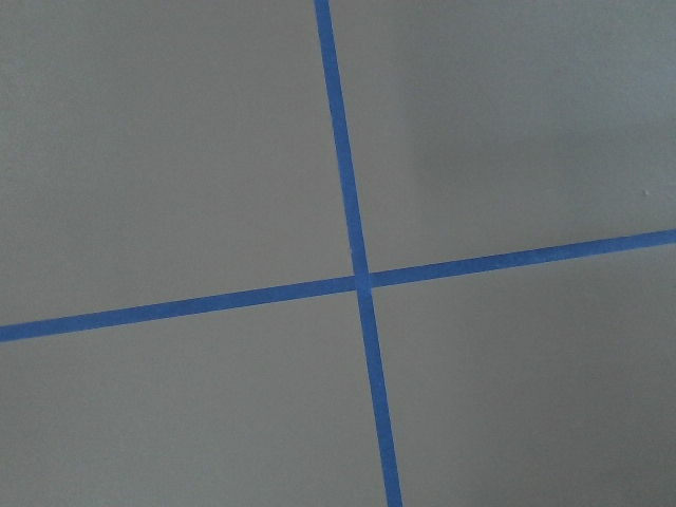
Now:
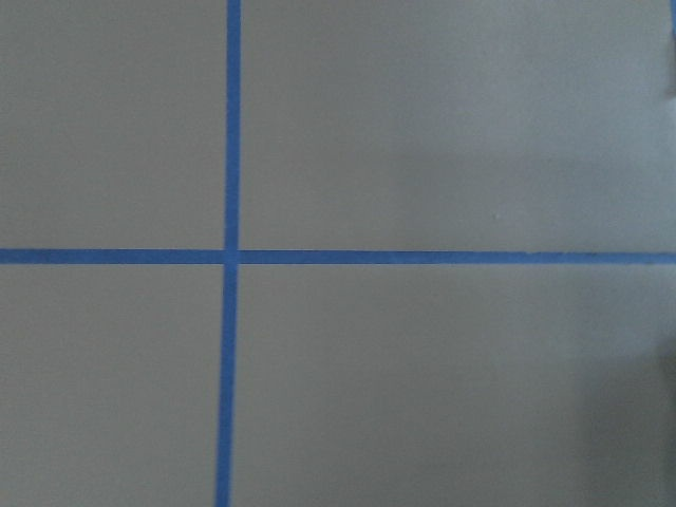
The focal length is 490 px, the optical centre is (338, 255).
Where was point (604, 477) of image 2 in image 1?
out of view
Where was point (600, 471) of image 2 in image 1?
out of view
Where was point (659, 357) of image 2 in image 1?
out of view
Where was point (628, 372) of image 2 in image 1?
out of view
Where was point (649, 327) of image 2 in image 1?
out of view
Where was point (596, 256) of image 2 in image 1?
out of view
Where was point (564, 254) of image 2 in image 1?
out of view
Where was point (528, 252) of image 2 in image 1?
out of view
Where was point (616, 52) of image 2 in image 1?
out of view
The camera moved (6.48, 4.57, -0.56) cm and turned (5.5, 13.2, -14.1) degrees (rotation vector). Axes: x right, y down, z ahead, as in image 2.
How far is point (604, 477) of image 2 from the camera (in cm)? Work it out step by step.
Match in image 1: out of view, so can't triangulate
Depth ≈ 41.1 cm
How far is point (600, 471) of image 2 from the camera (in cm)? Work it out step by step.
Match in image 1: out of view, so can't triangulate
Depth ≈ 41.0 cm
